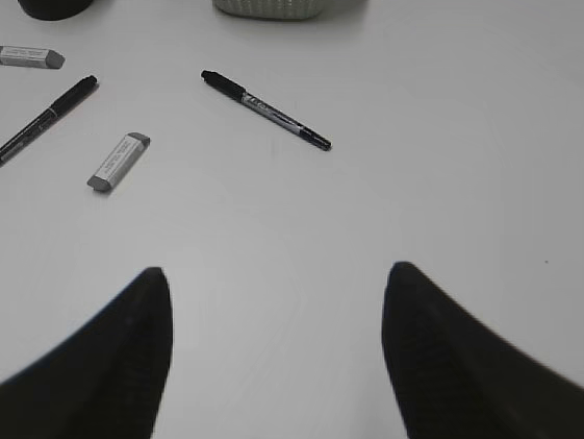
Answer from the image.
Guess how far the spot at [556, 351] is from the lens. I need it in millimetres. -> About 344 mm.
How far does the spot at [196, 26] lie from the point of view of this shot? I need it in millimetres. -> About 498 mm.
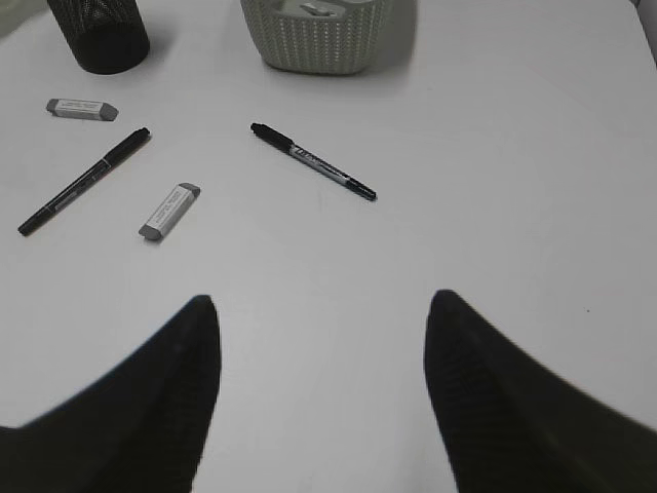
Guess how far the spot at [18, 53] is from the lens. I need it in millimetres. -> About 541 mm.
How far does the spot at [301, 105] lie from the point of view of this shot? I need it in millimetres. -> About 495 mm.
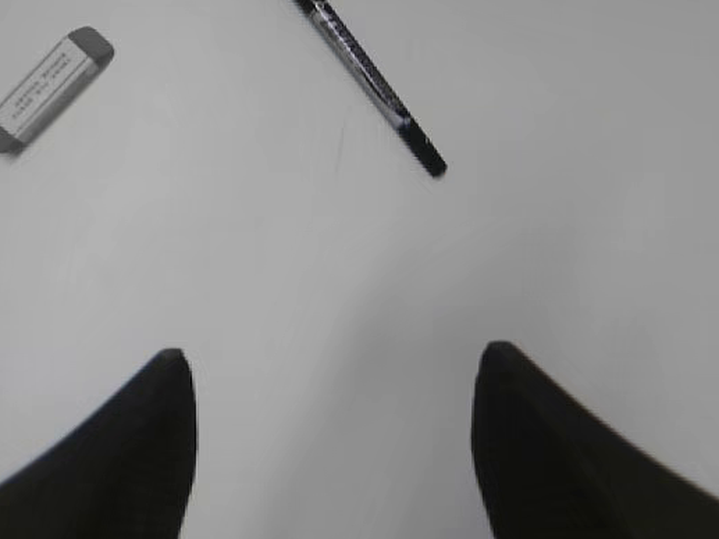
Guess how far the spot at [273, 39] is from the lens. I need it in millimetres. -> About 299 mm.
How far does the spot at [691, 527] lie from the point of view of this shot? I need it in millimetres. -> About 70 mm.
